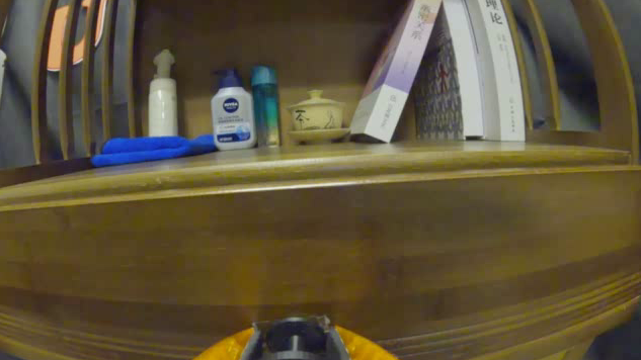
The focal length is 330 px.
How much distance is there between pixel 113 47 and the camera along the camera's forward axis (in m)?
0.41

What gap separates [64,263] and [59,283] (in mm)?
21

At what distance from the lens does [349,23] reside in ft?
1.58

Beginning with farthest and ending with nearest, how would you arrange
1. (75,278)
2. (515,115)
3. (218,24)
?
(218,24)
(515,115)
(75,278)

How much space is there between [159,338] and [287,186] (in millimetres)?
135

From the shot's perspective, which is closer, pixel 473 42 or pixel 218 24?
pixel 473 42

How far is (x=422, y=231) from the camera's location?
163 millimetres

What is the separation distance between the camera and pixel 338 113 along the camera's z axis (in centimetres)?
43.3

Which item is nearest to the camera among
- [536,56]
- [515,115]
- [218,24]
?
[536,56]

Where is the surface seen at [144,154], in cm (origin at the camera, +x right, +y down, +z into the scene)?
(-20.6, -3.9, 34.3)

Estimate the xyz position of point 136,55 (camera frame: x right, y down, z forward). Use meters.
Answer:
(-0.308, -0.255, 0.454)

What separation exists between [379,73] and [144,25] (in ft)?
1.38

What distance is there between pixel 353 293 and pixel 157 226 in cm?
11.2

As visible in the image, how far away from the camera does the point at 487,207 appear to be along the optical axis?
0.16m

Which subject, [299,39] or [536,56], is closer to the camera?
[536,56]

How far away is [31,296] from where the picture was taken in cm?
15.1

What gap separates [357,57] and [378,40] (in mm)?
51

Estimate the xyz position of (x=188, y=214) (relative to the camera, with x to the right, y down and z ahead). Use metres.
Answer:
(-0.067, 0.020, 0.155)

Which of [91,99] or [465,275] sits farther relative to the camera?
[91,99]

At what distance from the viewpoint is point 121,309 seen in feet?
0.52

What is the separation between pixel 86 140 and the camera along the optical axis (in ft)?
1.10

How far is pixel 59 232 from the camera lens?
0.493 feet

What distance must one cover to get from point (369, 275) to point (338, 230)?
0.03 m
